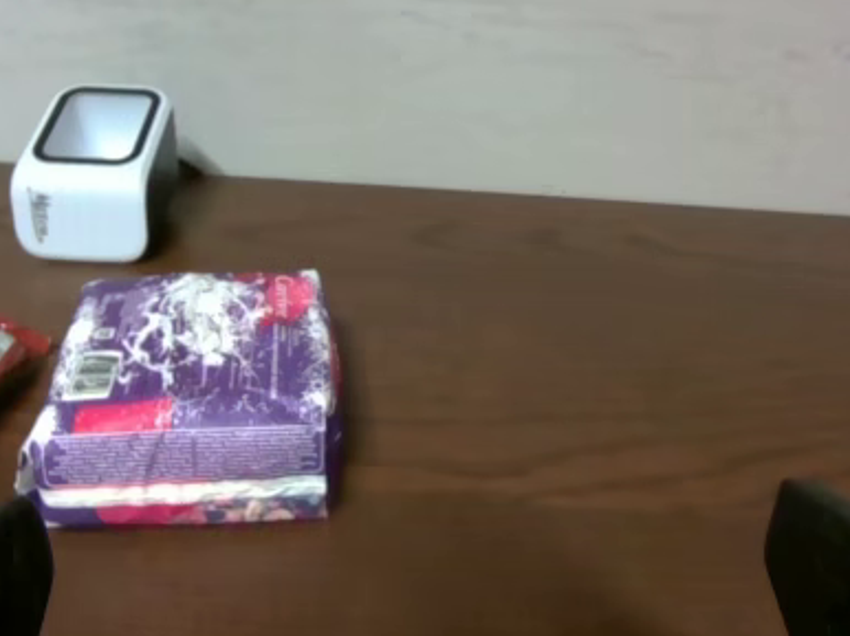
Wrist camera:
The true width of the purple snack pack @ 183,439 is 0.111 m.
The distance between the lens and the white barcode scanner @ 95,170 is 0.454 m.
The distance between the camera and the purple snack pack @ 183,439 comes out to 0.270 m.
